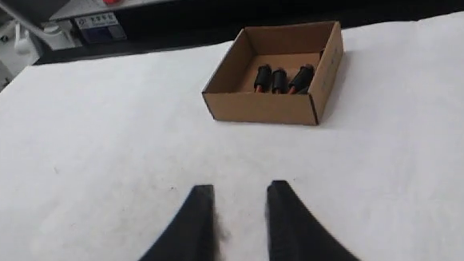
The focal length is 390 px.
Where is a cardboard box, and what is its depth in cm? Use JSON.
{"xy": [288, 48], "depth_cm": 62.9}
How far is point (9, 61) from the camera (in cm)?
318.2
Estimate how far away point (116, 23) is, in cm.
92.9
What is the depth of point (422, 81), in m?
0.494
